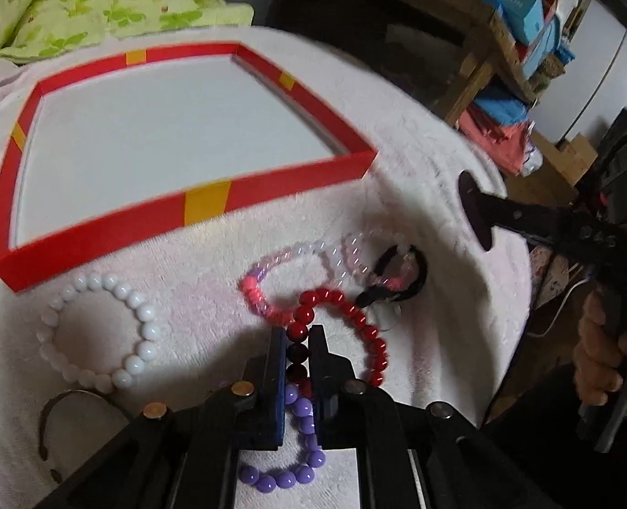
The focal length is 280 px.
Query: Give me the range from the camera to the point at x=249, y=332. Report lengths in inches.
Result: Approximately 5.2 in.
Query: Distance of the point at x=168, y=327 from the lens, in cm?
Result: About 11.9 cm from the camera.
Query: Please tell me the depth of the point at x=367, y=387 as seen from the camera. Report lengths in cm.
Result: Somewhere near 7.7 cm.
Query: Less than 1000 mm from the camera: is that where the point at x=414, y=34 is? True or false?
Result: True
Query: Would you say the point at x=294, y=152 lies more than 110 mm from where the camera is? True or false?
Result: True
